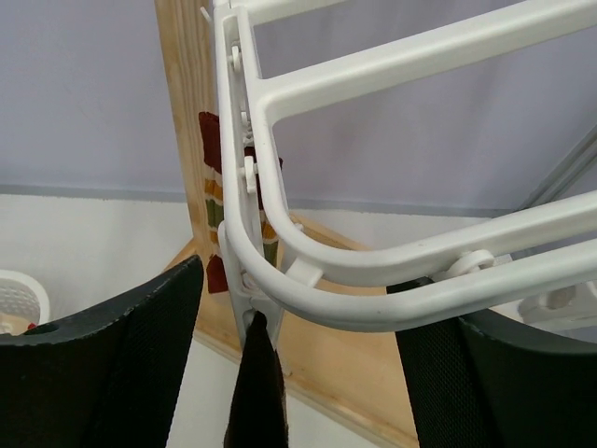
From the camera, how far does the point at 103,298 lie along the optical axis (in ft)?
1.688

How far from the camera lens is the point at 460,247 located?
0.310 feet

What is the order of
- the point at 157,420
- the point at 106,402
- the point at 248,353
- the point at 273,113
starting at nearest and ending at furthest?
the point at 106,402, the point at 157,420, the point at 248,353, the point at 273,113

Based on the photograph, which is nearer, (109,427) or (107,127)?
(109,427)

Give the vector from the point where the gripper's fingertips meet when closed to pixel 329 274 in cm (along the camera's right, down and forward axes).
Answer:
(1.1, -0.4, -5.1)

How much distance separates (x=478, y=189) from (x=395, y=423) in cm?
44.9

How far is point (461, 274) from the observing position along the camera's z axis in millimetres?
93

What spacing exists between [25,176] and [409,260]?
72.1 centimetres

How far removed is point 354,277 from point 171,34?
27.4 centimetres

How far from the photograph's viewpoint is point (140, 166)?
608mm

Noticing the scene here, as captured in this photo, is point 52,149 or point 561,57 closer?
point 561,57

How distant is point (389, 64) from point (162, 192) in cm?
55.9

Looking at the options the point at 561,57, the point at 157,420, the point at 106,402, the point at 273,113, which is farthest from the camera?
the point at 561,57

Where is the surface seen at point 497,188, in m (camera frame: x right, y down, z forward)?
(0.377, -0.068, 0.692)

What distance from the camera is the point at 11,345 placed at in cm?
5.4

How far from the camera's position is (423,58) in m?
0.165

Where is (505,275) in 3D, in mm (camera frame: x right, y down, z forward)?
(51, 13, 90)

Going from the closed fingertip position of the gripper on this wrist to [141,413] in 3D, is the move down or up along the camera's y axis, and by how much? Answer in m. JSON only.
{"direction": "down", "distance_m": 0.031}

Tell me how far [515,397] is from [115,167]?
2.152 ft

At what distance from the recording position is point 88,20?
42.6cm

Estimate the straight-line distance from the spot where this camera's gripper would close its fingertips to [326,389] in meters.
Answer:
0.338

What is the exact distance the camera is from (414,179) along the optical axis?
66.2 centimetres

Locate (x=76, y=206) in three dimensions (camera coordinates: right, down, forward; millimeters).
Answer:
(-372, -28, 602)

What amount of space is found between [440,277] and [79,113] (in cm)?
58.2

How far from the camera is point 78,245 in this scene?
560 millimetres

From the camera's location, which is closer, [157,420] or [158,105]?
[157,420]

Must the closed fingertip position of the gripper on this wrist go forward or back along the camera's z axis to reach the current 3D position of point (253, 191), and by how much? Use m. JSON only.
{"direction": "back", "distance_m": 0.022}
